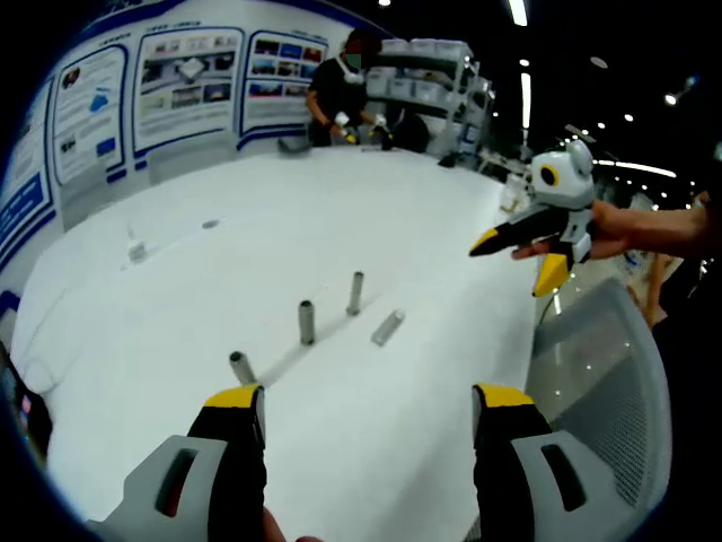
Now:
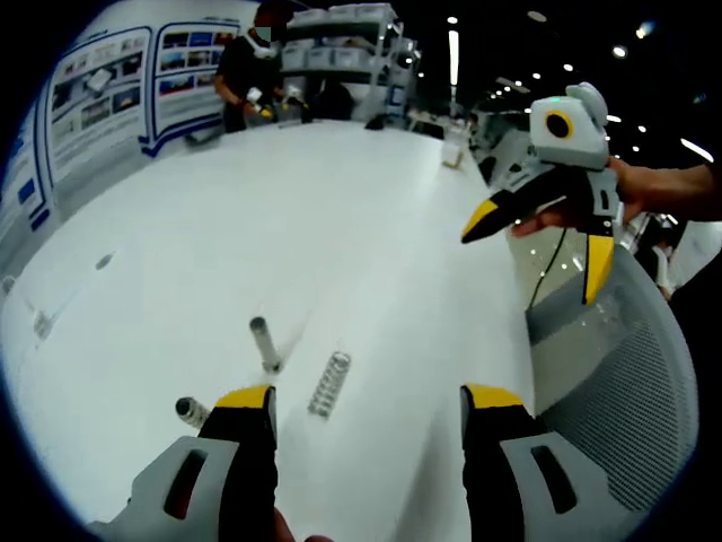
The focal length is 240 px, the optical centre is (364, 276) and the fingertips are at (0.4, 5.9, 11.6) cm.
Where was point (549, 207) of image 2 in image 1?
[544, 239]
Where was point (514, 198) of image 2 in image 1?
[512, 228]
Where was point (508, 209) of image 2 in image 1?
[506, 236]
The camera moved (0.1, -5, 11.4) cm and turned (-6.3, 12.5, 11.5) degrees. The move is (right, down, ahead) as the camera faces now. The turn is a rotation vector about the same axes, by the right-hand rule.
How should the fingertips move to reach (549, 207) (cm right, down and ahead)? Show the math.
In image 1: (544, 239)
Lens distortion: too large to triangulate
Estimated depth ≈ 17.6 cm
Right of the camera ≈ 18.1 cm
Down from the camera ≈ -6.8 cm
From the fingertips = (right, down, depth) − fingertips = (18.1, -6.8, 17.6) − (0.4, 5.9, 11.6) = (17.7, -12.7, 6.0) cm
Between the fingers? no
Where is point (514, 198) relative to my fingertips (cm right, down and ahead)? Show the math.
In image 1: (512, 228)
Lens distortion: too large to triangulate
Estimated depth ≈ 17.6 cm
Right of the camera ≈ 13.4 cm
Down from the camera ≈ -7.0 cm
From the fingertips = (right, down, depth) − fingertips = (13.4, -7.0, 17.6) − (0.4, 5.9, 11.6) = (13.0, -12.9, 6.0) cm
Between the fingers? no
